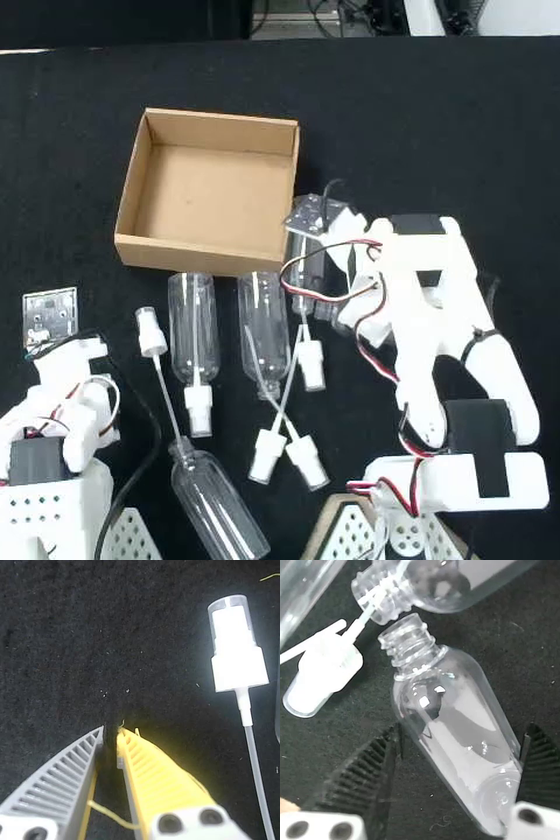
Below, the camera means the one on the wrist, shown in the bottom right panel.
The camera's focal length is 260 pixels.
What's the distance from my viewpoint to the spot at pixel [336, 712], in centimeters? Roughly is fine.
Somewhere near 15 cm.
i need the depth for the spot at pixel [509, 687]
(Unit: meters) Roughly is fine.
That's 0.13 m.
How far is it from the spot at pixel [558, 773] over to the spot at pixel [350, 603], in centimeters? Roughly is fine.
That's roughly 11 cm.
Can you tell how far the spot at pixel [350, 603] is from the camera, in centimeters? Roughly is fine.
12 cm or so.
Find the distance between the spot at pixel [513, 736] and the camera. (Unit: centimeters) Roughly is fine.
Close to 14 cm.
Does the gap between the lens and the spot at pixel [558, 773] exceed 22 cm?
No
